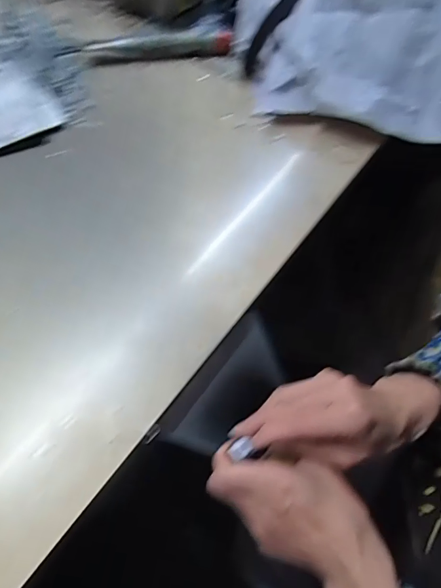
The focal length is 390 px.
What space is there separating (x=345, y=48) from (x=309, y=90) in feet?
0.23

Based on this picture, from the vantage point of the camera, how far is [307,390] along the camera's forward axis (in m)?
0.30

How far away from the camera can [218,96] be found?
0.55 meters

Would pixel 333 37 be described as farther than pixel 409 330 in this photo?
No

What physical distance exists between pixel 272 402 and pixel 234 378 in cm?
8.0

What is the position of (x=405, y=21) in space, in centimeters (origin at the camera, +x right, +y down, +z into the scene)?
(21.8, -31.7, 47.2)

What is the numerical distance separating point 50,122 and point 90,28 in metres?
0.25

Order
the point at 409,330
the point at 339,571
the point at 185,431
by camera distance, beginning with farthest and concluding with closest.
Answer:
the point at 409,330 > the point at 185,431 > the point at 339,571

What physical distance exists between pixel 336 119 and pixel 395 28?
12.0cm

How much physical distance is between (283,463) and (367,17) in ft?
1.71

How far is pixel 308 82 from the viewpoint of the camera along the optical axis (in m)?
0.50

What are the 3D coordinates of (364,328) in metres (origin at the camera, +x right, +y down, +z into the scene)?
(0.358, 0.090, 0.957)

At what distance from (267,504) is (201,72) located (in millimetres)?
568

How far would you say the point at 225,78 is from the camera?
1.861 feet

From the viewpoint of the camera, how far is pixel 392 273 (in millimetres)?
890

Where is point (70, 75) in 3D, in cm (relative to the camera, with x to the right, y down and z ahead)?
(-20.0, -28.9, 53.8)

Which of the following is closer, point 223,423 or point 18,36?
point 223,423

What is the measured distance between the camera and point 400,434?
11.52 inches

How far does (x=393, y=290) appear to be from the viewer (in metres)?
0.91

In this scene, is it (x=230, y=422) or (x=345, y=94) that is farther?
(x=345, y=94)

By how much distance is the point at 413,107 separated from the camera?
486mm

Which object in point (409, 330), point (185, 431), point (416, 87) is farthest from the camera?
point (409, 330)

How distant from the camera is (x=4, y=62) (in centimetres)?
52.2
